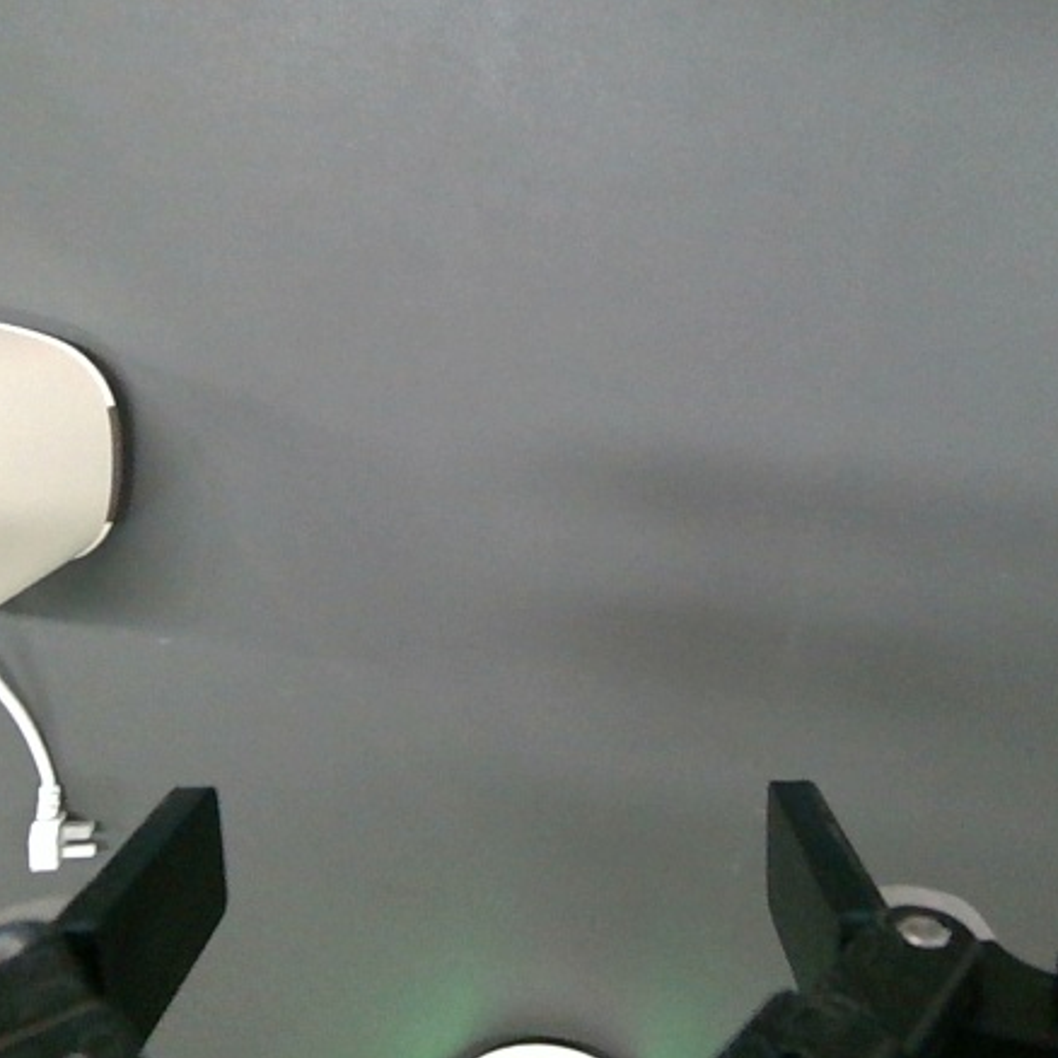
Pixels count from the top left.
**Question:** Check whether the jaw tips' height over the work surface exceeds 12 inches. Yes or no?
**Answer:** Yes.

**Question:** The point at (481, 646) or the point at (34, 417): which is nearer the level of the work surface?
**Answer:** The point at (481, 646).

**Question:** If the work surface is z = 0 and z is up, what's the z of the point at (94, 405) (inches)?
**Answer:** 1.1 inches.

